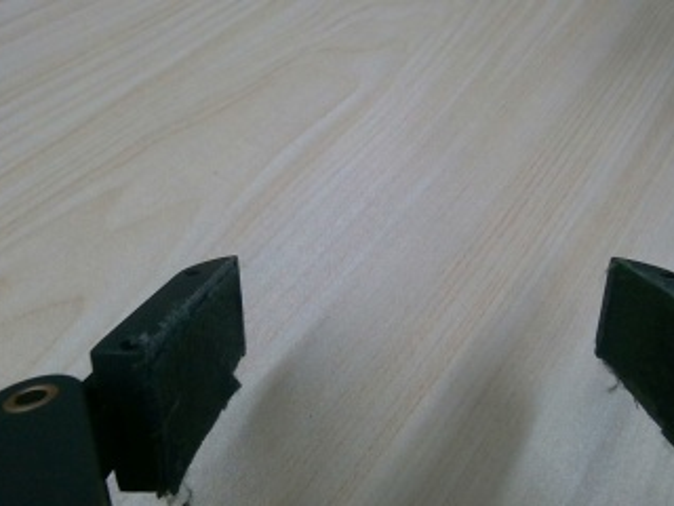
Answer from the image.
What is the depth value of pixel (639, 414)?
Answer:
Close to 111 mm.
Compute the depth of pixel (338, 47) in camera coordinates.
Answer:
Pixel (338, 47) sits about 181 mm away.
what is distance between pixel (188, 391) and pixel (451, 188)
Answer:
approx 104 mm
how far between pixel (430, 76) and pixel (338, 47)
Answer:
I get 39 mm.
Of pixel (188, 391) and pixel (462, 76), which lies nearer to the camera?
Answer:
Pixel (188, 391).
depth of pixel (451, 188)
Answer:
147 mm.
Tell me which of pixel (468, 256) and pixel (430, 76) is more distant from the lens.
Answer:
Pixel (430, 76) sits farther back.
